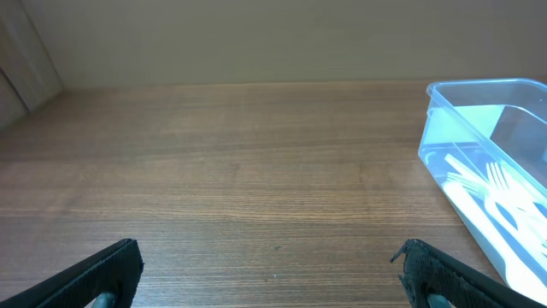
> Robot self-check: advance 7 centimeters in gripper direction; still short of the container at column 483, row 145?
yes
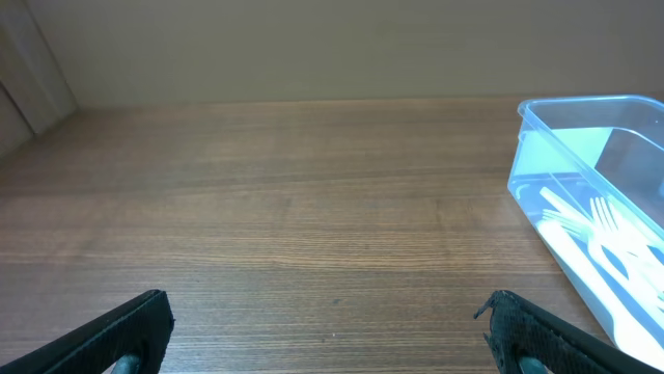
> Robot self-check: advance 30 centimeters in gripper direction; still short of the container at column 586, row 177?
no
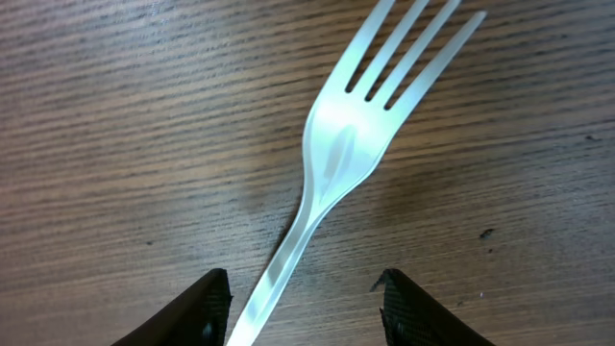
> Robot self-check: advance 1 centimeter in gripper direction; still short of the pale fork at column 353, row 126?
yes
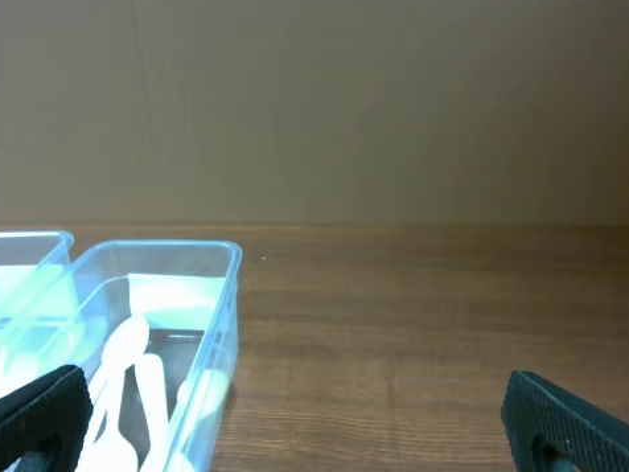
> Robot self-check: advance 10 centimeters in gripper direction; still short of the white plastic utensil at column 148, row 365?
yes
